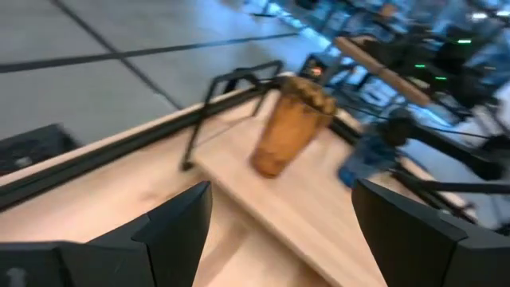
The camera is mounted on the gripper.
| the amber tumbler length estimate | 171 mm |
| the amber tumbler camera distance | 344 mm |
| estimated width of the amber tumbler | 70 mm |
